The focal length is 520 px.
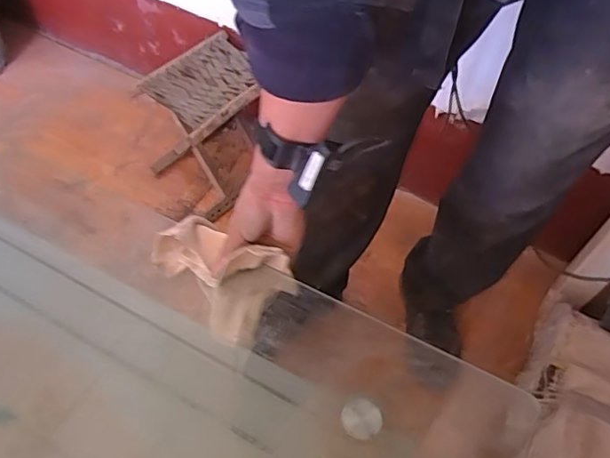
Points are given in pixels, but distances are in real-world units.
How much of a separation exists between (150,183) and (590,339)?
38.31 inches

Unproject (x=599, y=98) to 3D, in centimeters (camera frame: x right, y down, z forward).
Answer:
(29.0, -12.7, 54.8)

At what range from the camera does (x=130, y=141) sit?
4.399ft

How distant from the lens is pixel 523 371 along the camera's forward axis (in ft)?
2.92

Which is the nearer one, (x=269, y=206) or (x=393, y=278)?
(x=269, y=206)

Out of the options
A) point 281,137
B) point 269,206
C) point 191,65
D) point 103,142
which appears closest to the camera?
point 281,137

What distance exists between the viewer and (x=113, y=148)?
4.404ft

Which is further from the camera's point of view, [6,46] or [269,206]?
[6,46]

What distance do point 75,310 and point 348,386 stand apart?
2.420 ft

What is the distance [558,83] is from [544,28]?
55mm

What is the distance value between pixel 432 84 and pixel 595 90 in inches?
6.04

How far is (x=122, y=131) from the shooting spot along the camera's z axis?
54.74 inches

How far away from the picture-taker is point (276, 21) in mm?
406

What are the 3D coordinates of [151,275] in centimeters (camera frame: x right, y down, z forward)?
(-32.4, 9.8, 106.4)

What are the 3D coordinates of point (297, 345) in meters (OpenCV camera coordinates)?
(-0.008, 0.123, 0.538)

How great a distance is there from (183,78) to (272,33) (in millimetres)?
707

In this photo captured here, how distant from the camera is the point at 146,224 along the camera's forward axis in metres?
1.18

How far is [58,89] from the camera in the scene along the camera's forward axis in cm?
146.2

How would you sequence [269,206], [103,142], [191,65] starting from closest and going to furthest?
[269,206] → [191,65] → [103,142]

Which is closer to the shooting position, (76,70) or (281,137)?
(281,137)

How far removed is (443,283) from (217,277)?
428 mm

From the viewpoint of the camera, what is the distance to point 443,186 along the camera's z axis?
4.011 feet

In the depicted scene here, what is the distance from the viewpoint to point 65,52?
1511 mm
